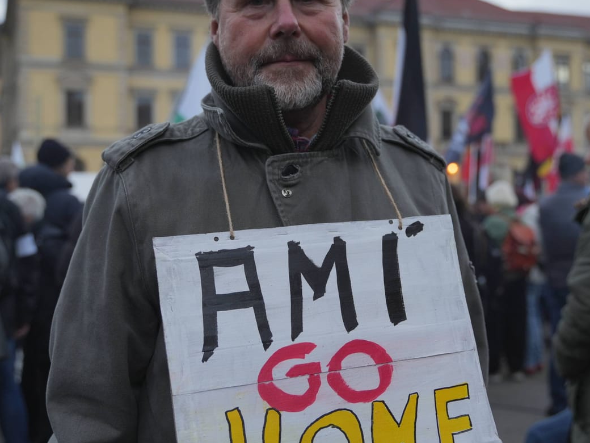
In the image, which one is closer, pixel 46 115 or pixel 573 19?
pixel 46 115

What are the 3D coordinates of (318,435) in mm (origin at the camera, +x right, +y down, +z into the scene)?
(44, 396, 1375)

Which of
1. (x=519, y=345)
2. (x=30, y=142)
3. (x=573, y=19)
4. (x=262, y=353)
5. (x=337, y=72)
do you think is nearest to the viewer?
(x=262, y=353)

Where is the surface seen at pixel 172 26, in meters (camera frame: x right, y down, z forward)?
(-6.89, -10.89, 41.54)

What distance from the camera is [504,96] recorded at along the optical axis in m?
47.0

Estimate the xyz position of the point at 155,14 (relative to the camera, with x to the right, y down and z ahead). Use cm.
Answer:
(-781, -1155, 4139)

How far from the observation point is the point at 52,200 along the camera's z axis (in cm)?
492

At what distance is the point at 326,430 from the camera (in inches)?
54.4

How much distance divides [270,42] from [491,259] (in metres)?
5.90

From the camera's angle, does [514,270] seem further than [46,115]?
No

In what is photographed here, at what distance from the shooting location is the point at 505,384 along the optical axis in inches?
287

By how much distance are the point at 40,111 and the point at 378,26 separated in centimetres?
1939

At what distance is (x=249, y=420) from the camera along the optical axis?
4.41 ft

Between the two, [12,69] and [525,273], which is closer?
[525,273]

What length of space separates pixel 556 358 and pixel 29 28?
4074 cm

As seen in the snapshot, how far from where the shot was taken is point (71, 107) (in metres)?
39.8

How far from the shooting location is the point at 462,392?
1.51m

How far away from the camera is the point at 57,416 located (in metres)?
1.36

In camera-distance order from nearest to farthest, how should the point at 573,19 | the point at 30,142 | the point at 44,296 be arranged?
the point at 44,296 → the point at 30,142 → the point at 573,19

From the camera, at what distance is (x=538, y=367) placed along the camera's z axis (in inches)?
306

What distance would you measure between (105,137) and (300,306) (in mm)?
40169

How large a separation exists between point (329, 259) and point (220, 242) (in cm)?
22

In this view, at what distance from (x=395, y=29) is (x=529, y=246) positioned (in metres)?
37.8
